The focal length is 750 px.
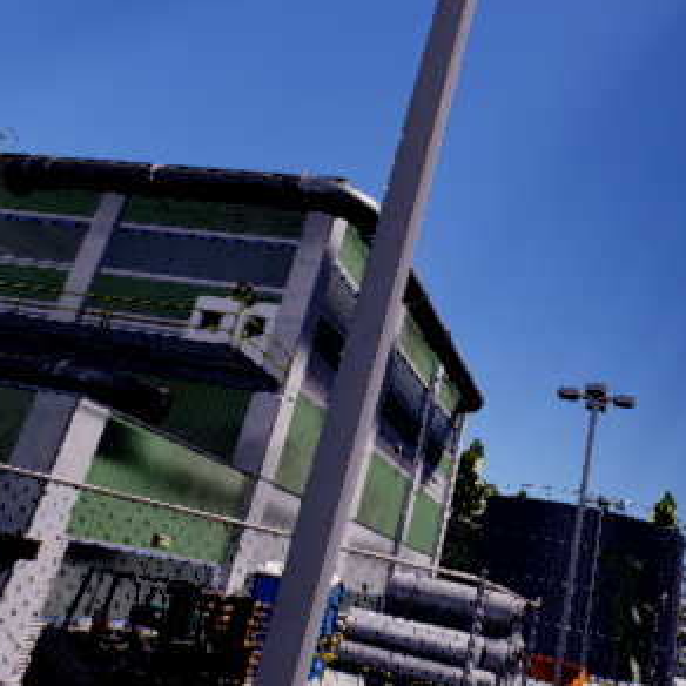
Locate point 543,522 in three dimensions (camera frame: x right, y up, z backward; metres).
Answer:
(16.61, -14.57, -59.89)

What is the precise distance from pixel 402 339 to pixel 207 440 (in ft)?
40.5

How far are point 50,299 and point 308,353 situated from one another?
9543mm

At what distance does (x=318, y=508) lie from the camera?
3511mm

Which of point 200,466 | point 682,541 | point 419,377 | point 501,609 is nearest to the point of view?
point 200,466

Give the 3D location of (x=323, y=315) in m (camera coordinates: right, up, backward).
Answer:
(-0.48, 0.93, -25.27)

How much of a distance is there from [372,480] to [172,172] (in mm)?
14748

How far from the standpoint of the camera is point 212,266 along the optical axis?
84.9 feet

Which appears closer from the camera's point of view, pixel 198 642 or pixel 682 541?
pixel 198 642

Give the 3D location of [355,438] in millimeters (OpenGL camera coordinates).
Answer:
(86, -443, -3586)

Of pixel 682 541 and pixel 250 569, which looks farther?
pixel 682 541

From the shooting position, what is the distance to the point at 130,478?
56.7 feet

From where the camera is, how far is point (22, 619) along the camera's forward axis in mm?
14704

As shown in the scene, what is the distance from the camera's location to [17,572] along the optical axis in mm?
14430

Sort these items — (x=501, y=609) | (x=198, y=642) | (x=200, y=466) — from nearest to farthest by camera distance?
(x=198, y=642) < (x=200, y=466) < (x=501, y=609)

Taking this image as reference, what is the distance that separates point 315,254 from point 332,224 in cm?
118

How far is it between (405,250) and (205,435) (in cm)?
2032

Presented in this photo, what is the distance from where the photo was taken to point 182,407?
24.1 meters

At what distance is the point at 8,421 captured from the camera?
15.8 metres

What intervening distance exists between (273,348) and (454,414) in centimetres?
2269

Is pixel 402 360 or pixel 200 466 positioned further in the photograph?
pixel 402 360

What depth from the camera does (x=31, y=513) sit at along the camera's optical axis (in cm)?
1459

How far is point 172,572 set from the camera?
64.1 ft
